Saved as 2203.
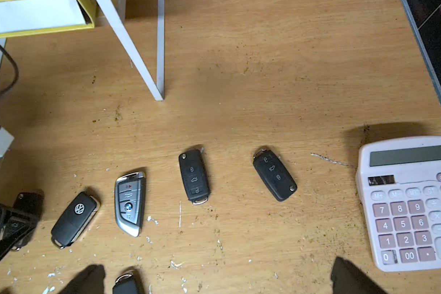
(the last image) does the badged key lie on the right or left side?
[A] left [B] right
A
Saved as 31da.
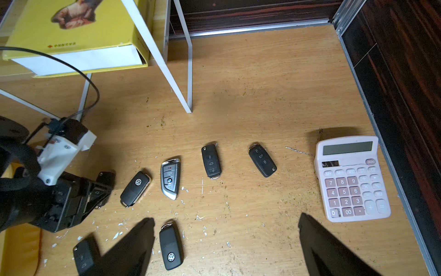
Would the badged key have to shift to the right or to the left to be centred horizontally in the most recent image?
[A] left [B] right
B
